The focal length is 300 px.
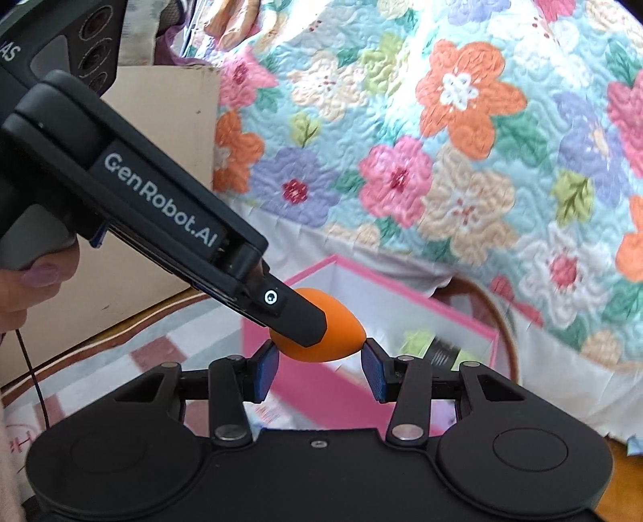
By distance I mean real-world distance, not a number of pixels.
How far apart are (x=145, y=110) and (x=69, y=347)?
14.42 inches

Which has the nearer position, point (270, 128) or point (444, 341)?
point (444, 341)

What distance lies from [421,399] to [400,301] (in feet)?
1.255

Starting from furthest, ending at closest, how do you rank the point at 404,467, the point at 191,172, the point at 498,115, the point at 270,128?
the point at 270,128 → the point at 191,172 → the point at 498,115 → the point at 404,467

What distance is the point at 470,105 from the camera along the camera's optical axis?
301mm

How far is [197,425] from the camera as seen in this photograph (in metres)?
0.304

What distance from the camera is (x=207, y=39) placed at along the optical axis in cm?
55.1

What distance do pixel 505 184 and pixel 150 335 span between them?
21.33 inches

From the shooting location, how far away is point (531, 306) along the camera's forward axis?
331 millimetres

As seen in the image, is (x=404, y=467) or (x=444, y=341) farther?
(x=444, y=341)

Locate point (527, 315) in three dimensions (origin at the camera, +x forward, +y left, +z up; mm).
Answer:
(344, -294, -52)

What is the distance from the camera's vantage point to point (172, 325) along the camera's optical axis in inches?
17.13

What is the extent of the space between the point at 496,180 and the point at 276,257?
0.399 metres

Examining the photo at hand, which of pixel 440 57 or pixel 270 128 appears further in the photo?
pixel 270 128

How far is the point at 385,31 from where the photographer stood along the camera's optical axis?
386mm

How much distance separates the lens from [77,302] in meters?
0.334

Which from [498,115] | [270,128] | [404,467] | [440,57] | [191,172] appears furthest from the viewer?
[270,128]

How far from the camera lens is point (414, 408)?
2.54 inches

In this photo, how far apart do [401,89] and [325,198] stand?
0.245 meters

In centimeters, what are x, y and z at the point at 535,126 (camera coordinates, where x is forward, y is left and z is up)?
(25.2, -26.0, 18.2)

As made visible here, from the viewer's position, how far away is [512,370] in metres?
0.355

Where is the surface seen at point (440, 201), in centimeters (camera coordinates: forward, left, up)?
(39.5, -17.7, 11.0)

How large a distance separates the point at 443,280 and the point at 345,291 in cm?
17.1
